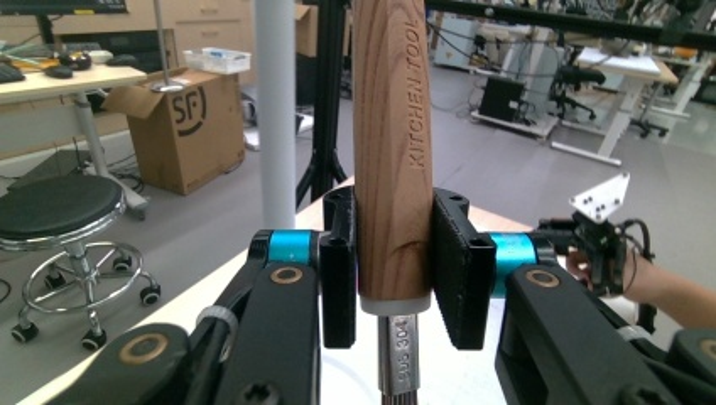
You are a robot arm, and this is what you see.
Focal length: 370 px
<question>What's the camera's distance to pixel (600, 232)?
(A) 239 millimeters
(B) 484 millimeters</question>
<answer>(B)</answer>
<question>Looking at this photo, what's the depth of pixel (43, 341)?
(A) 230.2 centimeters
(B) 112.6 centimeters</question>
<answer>(B)</answer>
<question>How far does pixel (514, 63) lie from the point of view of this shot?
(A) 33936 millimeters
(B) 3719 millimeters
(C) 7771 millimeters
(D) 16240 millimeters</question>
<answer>(B)</answer>
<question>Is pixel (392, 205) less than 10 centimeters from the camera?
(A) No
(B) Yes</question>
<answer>(B)</answer>
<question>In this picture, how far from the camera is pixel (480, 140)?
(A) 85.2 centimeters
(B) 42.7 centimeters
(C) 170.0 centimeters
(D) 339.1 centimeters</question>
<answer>(D)</answer>
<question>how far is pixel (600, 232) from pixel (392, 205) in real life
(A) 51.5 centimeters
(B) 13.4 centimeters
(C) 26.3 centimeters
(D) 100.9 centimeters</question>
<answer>(A)</answer>
